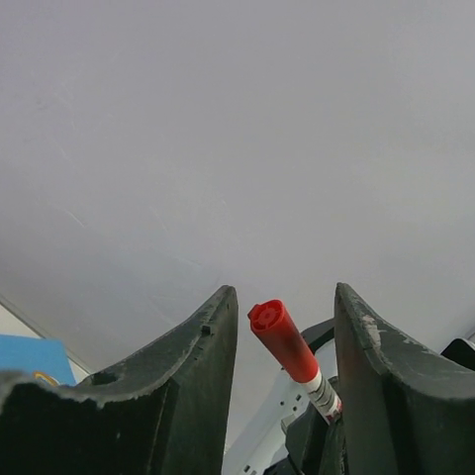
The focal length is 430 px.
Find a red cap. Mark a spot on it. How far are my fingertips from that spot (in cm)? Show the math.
Where the fingertips would meet: at (284, 292), depth ~ 14.9 cm
Red cap: at (272, 326), depth ~ 12.5 cm
Ahead = object depth - fingertip depth = 12.5 - 14.9 = -2.4 cm
Right of the fingertips ~ -0.3 cm
Down from the fingertips ~ 0.7 cm
Total distance = sqrt(ahead**2 + right**2 + down**2) = sqrt((-2.4)**2 + (-0.3)**2 + 0.7**2) = 2.5 cm
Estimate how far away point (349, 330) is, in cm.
10.5
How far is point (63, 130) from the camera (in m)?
0.698
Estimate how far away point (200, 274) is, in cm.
75.0
